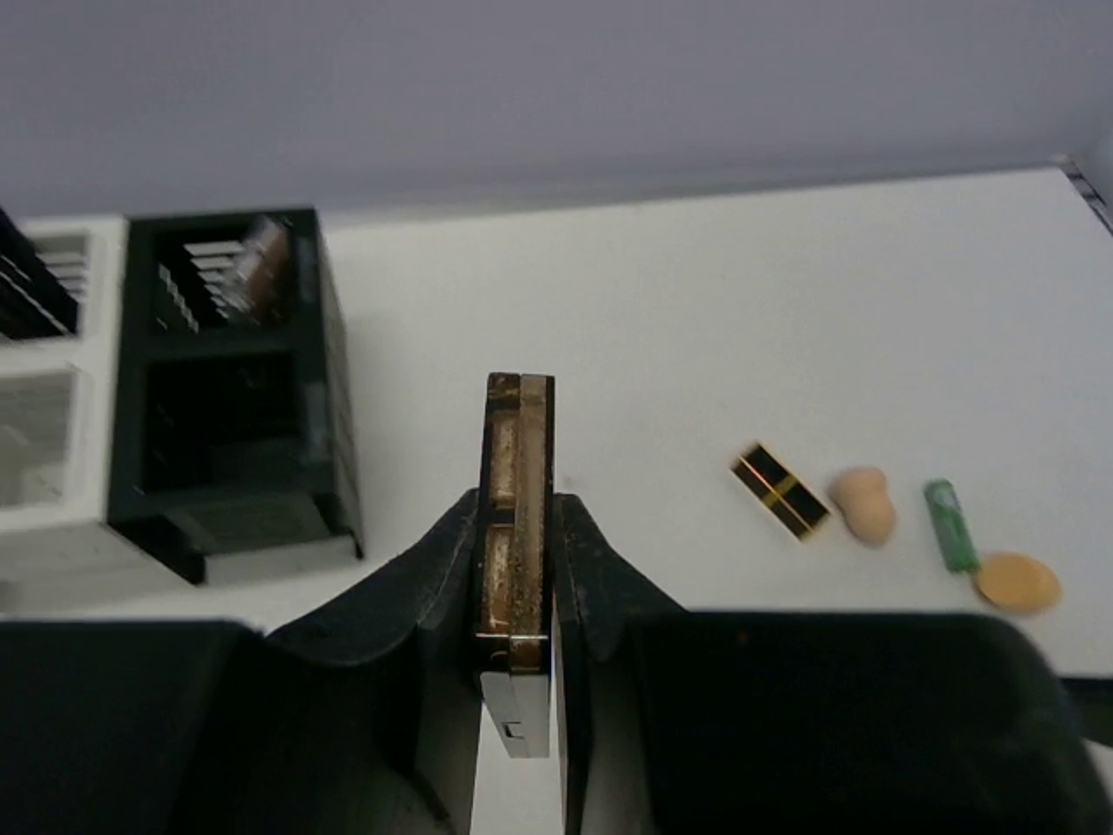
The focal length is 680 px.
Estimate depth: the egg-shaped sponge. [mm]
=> About 479 millimetres
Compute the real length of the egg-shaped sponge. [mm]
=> About 58 millimetres
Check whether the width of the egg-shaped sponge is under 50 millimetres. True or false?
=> True
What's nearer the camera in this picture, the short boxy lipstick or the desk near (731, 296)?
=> The short boxy lipstick
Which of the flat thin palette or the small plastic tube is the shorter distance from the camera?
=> The flat thin palette
